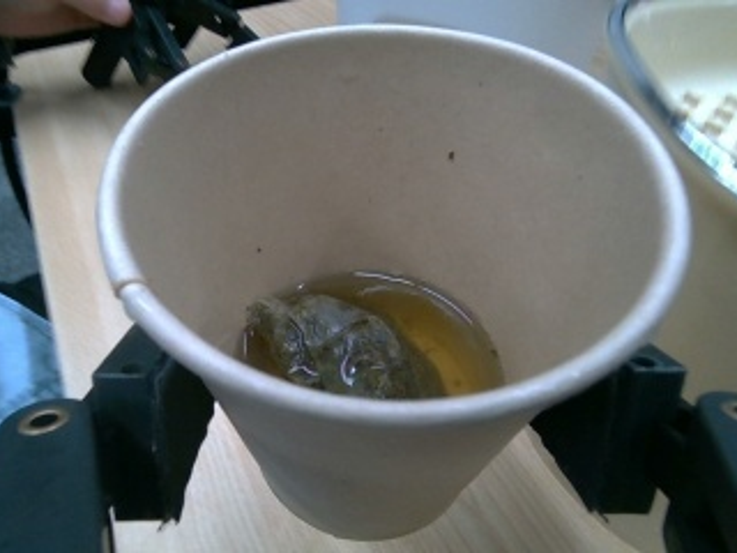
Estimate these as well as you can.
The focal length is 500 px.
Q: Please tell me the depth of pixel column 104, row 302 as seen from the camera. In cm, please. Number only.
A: 22.8
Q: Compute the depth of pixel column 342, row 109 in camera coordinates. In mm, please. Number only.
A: 93
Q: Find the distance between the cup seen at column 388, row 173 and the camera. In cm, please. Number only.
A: 10.8
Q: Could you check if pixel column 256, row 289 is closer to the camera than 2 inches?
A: no
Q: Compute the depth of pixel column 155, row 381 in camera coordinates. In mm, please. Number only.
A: 66
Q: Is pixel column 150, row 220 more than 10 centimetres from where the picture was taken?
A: no
